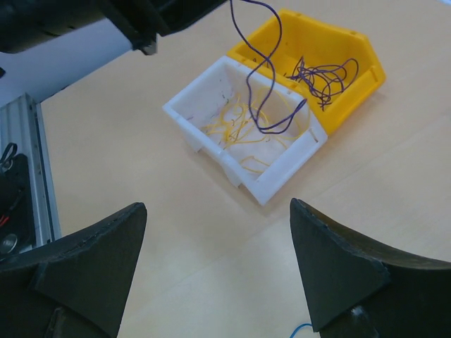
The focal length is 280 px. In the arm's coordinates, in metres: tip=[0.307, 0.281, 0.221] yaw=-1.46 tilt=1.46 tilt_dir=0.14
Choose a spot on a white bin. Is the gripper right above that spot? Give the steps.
White bin: pixel (198, 105)
Spot straight below the gripper: (263, 282)
Offset right in the image: about -0.068 m
Offset up in the image: about 0.235 m
Image right, in the arm's axes = (cos(yaw), sin(yaw)) = (cos(-1.46), sin(-1.46)) = (0.111, -0.994)
Image up, in the arm's axes = (-sin(yaw), cos(yaw)) = (0.994, 0.111)
Move = offset right * image right + offset up * image up = -0.068 * (0.111, -0.994) + 0.235 * (0.994, 0.111) = (0.226, 0.094) m
Goal = tip + move = (0.307, 0.281) + (0.226, 0.094) = (0.533, 0.375) m
Length of the move = sqrt(0.226^2 + 0.094^2) = 0.245 m
Lined up (within 0.02 m)? 0.245 >= 0.02, so no
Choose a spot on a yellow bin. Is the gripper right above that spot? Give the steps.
Yellow bin: pixel (325, 44)
Spot straight below the gripper: (263, 282)
Offset right in the image: about 0.120 m
Offset up in the image: about 0.297 m
Image right, in the arm's axes = (cos(yaw), sin(yaw)) = (cos(-1.46), sin(-1.46)) = (0.111, -0.994)
Image up, in the arm's axes = (-sin(yaw), cos(yaw)) = (0.994, 0.111)
Move = offset right * image right + offset up * image up = 0.120 * (0.111, -0.994) + 0.297 * (0.994, 0.111) = (0.309, -0.086) m
Goal = tip + move = (0.307, 0.281) + (0.309, -0.086) = (0.616, 0.195) m
Length of the move = sqrt(0.309^2 + (-0.086)^2) = 0.321 m
Lined up (within 0.02 m)? 0.321 >= 0.02, so no
